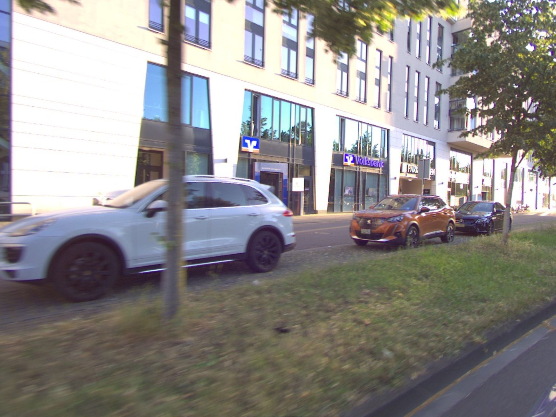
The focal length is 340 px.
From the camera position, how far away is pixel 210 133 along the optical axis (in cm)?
1794

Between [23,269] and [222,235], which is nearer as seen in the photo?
[23,269]

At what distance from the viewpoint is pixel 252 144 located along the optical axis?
19555 mm

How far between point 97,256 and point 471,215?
13.6 metres

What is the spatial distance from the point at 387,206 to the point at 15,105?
13398 millimetres

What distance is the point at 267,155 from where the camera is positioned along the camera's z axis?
20.5m

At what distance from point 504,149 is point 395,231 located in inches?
141

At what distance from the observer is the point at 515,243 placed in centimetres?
946

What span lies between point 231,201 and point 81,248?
7.73ft

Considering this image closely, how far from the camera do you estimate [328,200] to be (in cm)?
2401

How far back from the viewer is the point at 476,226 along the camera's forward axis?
13.5 metres

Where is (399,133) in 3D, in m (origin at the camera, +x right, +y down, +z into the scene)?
(10.66, -6.32, 29.69)

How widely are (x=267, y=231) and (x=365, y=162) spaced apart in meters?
21.8

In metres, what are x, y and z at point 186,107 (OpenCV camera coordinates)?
(-0.85, -0.91, 3.25)

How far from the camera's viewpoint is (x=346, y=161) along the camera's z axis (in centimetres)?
2517

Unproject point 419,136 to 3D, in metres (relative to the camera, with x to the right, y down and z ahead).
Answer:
(13.55, -6.66, 32.33)

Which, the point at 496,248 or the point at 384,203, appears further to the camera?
the point at 384,203

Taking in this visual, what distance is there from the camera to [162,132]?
16.4 metres

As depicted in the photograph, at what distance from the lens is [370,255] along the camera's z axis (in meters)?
7.49

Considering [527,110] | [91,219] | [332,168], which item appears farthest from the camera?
[332,168]

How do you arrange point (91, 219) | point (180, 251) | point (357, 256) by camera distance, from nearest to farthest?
1. point (91, 219)
2. point (180, 251)
3. point (357, 256)

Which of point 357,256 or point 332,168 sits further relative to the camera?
point 332,168

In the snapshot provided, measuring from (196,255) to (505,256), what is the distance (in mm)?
6575
